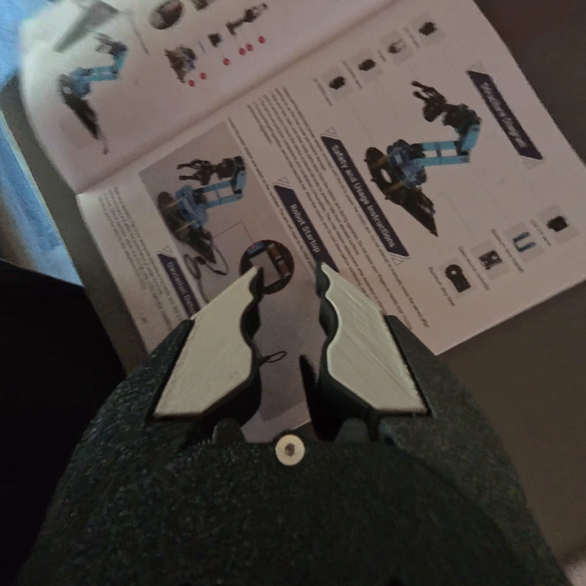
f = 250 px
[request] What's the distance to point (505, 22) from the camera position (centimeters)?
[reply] 15.4 cm
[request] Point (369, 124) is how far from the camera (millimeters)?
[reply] 155 mm
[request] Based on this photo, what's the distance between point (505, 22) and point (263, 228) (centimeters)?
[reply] 19.9 cm
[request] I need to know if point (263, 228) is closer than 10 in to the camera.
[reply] yes
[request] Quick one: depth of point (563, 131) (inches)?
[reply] 5.7 in
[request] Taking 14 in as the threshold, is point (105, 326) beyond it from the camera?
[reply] no
